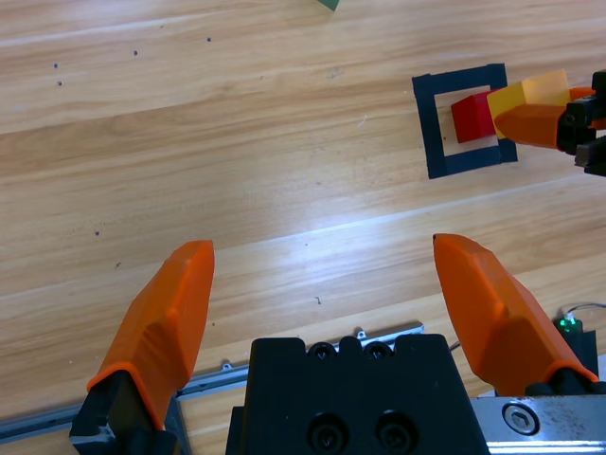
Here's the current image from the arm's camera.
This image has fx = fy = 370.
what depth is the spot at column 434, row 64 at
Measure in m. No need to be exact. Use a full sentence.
Measured from the camera, the spot at column 434, row 64 is 0.37 m away.
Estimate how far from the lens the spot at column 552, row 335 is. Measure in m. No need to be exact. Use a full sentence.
In this image, the depth of the spot at column 552, row 335 is roughly 0.09 m.
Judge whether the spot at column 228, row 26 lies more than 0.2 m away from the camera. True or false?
True
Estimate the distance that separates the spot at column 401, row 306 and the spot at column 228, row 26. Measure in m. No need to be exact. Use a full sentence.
The 3D distance between the spot at column 401, row 306 and the spot at column 228, row 26 comes to 0.32 m.
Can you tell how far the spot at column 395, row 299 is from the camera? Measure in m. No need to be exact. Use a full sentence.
The spot at column 395, row 299 lies at roughly 0.38 m from the camera.
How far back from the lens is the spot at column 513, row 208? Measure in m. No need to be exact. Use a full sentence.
The z-distance from the camera to the spot at column 513, row 208 is 0.39 m.
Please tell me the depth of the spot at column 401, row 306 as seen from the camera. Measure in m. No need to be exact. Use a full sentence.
In camera coordinates, the spot at column 401, row 306 has a depth of 0.38 m.
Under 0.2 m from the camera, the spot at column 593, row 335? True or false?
False
